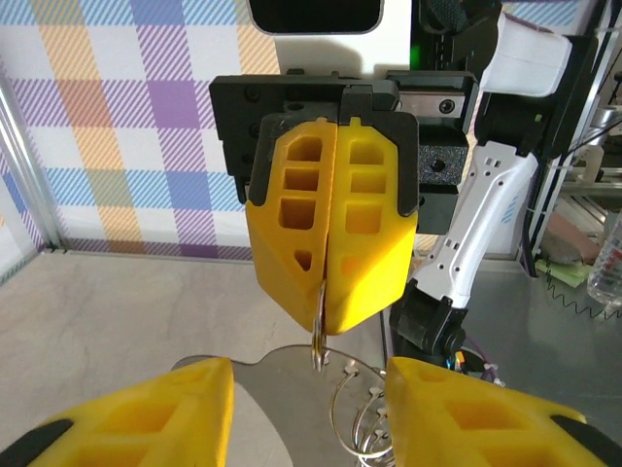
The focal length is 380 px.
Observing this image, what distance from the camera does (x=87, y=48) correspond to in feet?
2.201

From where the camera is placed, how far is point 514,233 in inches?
30.03

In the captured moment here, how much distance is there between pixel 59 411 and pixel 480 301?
672 millimetres

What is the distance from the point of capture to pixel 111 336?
2.012 feet

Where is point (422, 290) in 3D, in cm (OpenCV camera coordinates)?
(14.2, 6.8, 46.3)

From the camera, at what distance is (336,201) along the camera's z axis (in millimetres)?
108

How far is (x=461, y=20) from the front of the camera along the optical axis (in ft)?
0.727

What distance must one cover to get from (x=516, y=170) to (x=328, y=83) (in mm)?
359

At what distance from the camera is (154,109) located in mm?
719

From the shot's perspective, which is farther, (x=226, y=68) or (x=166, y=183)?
(x=166, y=183)

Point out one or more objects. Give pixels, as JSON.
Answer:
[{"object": "ring", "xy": [318, 336]}]

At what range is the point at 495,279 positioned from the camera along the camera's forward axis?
72.9 centimetres

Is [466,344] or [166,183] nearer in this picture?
[466,344]

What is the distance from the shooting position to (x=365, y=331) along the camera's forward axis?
621 mm

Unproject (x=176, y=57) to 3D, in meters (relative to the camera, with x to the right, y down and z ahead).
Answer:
(-0.227, -0.311, 0.667)

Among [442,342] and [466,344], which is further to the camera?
[466,344]

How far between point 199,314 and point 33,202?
0.481m

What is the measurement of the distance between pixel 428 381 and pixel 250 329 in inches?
22.69
